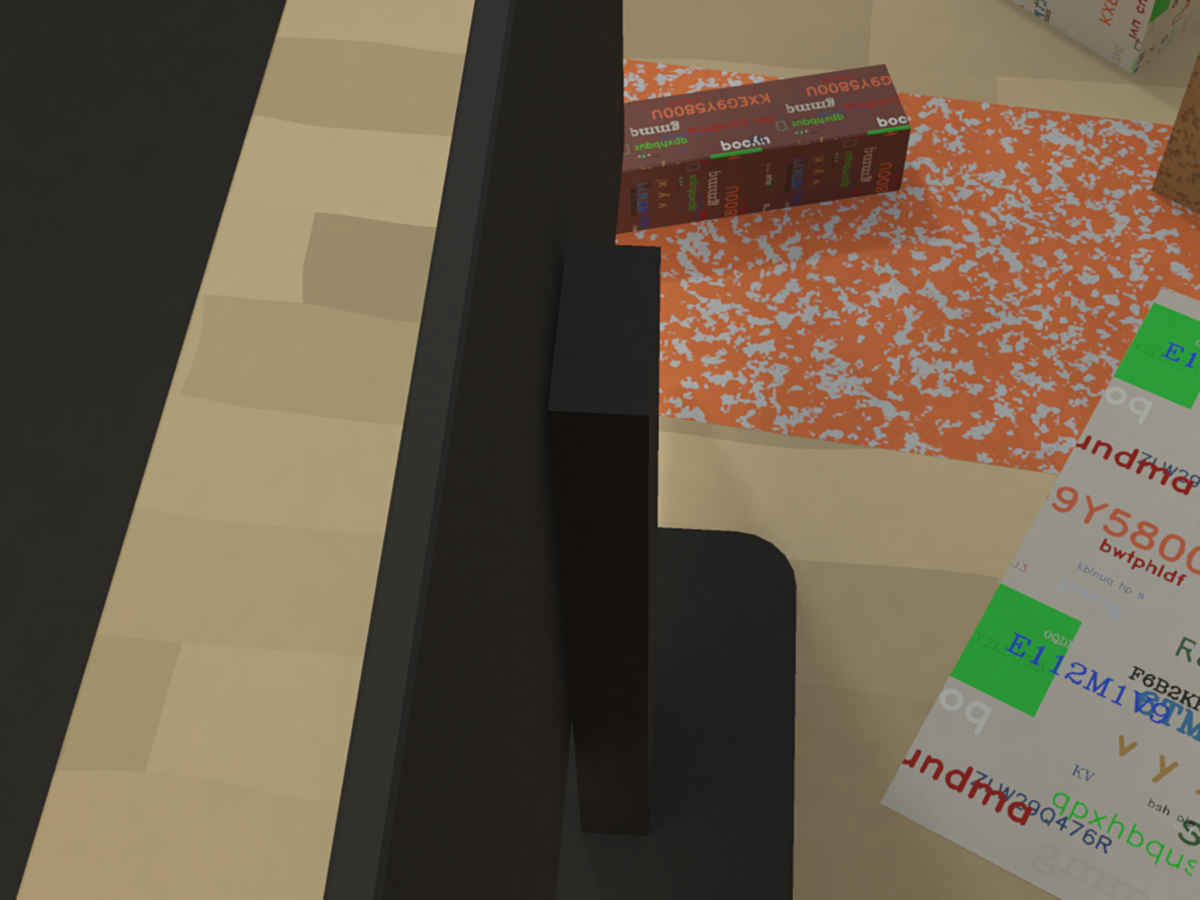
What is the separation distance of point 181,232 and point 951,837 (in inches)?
53.60

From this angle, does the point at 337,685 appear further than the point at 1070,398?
No

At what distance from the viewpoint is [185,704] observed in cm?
69.8

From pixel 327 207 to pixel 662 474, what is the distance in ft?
0.74

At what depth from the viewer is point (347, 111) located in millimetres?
885

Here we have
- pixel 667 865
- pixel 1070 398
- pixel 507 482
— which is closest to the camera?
pixel 507 482

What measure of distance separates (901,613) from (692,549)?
0.293ft

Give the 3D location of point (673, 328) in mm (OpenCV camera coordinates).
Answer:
(34, -56, 801)

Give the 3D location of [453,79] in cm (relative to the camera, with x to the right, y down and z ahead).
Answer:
(-7.5, -19.1, 89.7)

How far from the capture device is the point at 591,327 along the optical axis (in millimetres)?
445

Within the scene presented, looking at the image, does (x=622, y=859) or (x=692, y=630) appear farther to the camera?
(x=692, y=630)

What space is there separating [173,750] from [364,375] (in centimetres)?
19.4

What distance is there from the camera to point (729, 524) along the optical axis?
2.429 ft

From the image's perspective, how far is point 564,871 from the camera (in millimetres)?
644

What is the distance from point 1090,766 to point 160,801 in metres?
0.36

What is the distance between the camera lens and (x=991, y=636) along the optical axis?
2.319 ft

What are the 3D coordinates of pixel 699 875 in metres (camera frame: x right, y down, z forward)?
(0.037, 0.157, 0.642)

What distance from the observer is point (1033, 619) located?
2.332ft

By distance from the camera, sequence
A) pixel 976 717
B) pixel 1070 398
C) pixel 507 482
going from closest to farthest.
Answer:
pixel 507 482, pixel 976 717, pixel 1070 398

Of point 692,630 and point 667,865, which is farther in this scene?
point 692,630

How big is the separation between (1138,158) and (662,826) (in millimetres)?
423

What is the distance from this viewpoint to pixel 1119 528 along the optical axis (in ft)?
2.41

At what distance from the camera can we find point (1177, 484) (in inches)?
29.38
